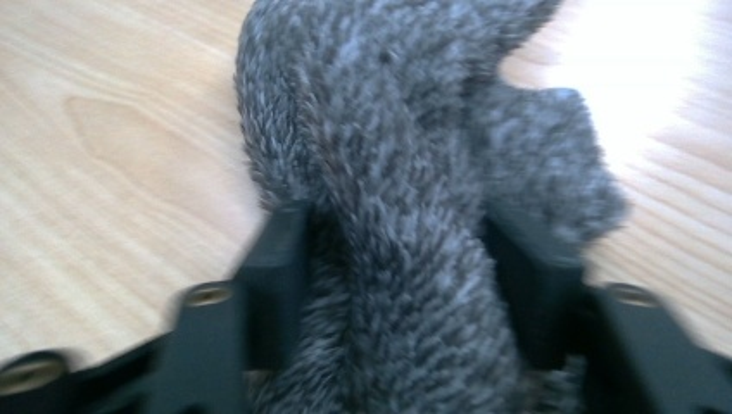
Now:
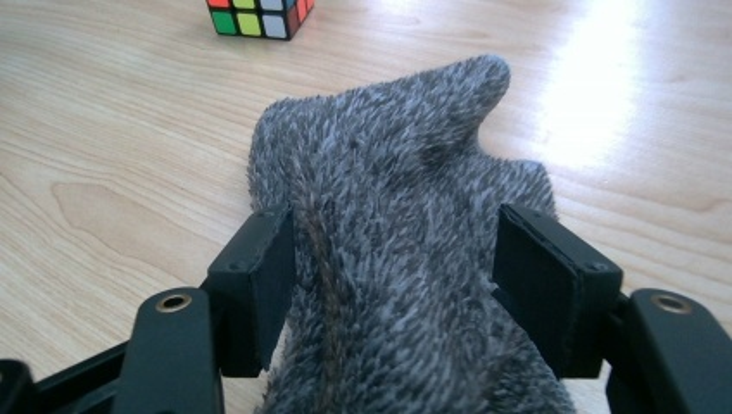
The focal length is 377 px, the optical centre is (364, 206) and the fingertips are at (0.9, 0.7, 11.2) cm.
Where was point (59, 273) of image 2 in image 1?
[77, 213]
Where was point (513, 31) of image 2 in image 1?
out of view
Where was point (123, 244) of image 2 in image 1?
[156, 184]
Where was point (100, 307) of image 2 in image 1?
[129, 264]
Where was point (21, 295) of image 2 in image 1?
[31, 236]
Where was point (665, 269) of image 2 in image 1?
out of view
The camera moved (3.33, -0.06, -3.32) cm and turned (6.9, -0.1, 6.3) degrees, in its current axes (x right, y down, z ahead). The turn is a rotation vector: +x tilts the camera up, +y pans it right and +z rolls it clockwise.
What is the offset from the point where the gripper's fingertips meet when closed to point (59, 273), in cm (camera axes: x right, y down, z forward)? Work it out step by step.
Match in image 1: (77, 213)
Lens distortion: small
Corrected for the turn = (77, 213) rotated by (-6.9, 0.1, -6.3) degrees = (79, 291)
Shift in x = 79 − 59 = 20 px
Pixels from centre = 79 − 364 = -285 px
Depth = (focal length × move right − pixels from centre × move ahead) / shift = (377 × 3.33 − (-285) × (-3.32)) / 20 = (1255.41 − 946.2) / 20 = 309.21 / 20 = 15.5 cm
Right of the camera ≈ -12.7 cm
Down from the camera ≈ 2.8 cm
From the fingertips = (right, down, depth) − fingertips = (-12.7, 2.8, 15.5) − (0.9, 0.7, 11.2) = (-13.6, 2.1, 4.3) cm
Between the fingers? no
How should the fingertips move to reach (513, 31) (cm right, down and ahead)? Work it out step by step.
Match in image 1: out of view, so can't triangulate
Depth by eye ≈ 25.5 cm
Right of the camera ≈ 10.2 cm
Down from the camera ≈ -12.0 cm
From the fingertips = (right, down, depth) − fingertips = (10.2, -12.0, 25.5) − (0.9, 0.7, 11.2) = (9.3, -12.7, 14.3) cm
Between the fingers? no
